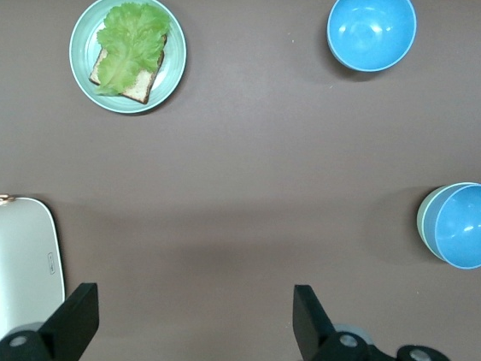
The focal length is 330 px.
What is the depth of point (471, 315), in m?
0.591
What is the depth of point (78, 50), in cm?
56.7
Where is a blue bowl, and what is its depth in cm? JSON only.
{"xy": [372, 24], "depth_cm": 54.6}
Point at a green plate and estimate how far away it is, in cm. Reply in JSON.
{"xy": [85, 48], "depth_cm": 57.1}
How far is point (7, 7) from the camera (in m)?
0.583
